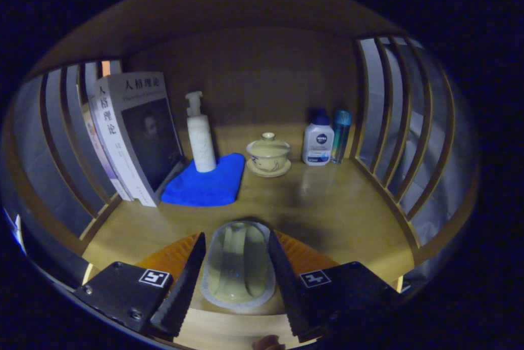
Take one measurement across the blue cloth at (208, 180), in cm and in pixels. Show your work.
Actual size ≈ 13.3 cm
Edges: (168, 183), (240, 179)
Apparent size = √((240 − 168)² + (183 − 179)²) = 72 px
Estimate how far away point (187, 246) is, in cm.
11.4
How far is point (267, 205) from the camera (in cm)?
24.0
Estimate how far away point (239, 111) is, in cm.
30.2
